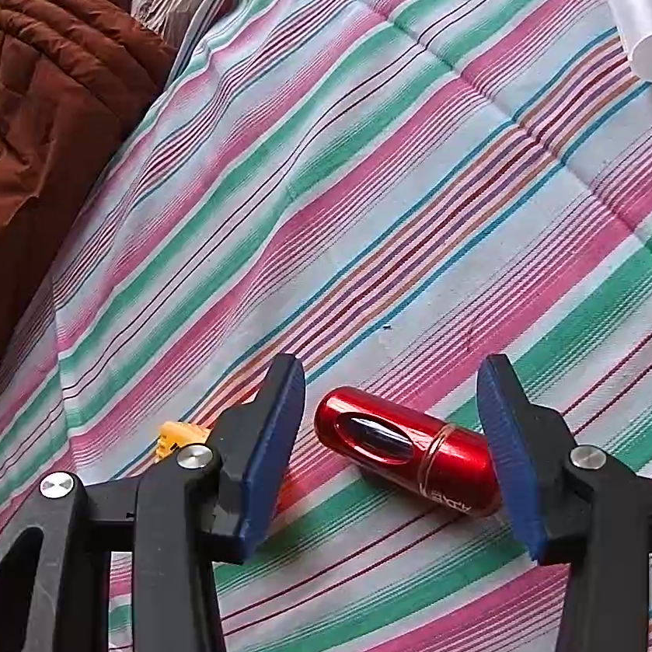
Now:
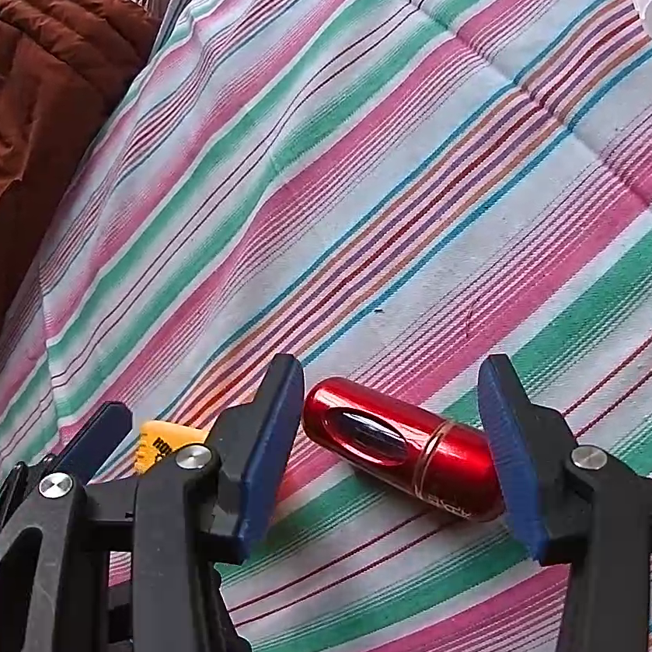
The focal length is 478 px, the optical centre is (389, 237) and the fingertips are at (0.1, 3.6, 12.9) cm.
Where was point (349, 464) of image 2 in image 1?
[358, 467]
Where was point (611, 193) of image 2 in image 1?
[599, 220]
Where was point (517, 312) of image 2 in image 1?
[513, 328]
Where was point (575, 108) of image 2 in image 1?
[568, 143]
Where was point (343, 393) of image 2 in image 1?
[352, 400]
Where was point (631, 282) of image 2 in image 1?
[616, 300]
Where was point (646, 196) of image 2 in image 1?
[631, 222]
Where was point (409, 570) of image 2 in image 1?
[411, 569]
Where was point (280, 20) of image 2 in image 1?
[295, 56]
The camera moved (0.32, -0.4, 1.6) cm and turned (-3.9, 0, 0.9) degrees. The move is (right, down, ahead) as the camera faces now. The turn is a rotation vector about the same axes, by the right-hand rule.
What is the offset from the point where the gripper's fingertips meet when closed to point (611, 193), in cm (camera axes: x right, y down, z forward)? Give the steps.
In image 1: (599, 220)
Lens distortion: large, but it mostly cancels out here
Corrected for the turn = (599, 220) rotated by (3.9, 0, -0.9) degrees = (599, 184)
Parallax in x = 599 - 611 = -12 px
Pixels from centre = 599 - 389 = 210 px
Depth = (focal length * move right - pixels from centre * move ahead) / parallax = (478 * 0.32 - 210 * 1.6) / (-12) = (152.96 - 336) / (-12) = -183.04 / (-12) = 15.3 cm
Right of the camera ≈ 7.7 cm
Down from the camera ≈ -1.5 cm
From the fingertips = (right, down, depth) - fingertips = (7.7, -1.5, 15.3) - (0.1, 3.6, 12.9) = (7.6, -5.1, 2.4) cm
Would the fingertips close on that exact spot? no
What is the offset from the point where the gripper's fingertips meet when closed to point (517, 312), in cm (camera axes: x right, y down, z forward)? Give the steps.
In image 1: (513, 328)
Lens distortion: small
Corrected for the turn = (513, 328) rotated by (3.9, 0, -0.9) degrees = (513, 293)
Parallax in y = 293 - 312 = -19 px
Pixels from centre = 293 - 237 = 56 px
Depth = (focal length * move down - pixels from centre * move ahead) / parallax = (478 * (-0.4) - 56 * 1.6) / (-19) = (-191.2 - 89.6) / (-19) = -280.8 / (-19) = 14.8 cm
Right of the camera ≈ 4.1 cm
Down from the camera ≈ 2.4 cm
From the fingertips = (right, down, depth) - fingertips = (4.1, 2.4, 14.8) - (0.1, 3.6, 12.9) = (4.0, -1.2, 1.9) cm
Would the fingertips close on that exact spot? no
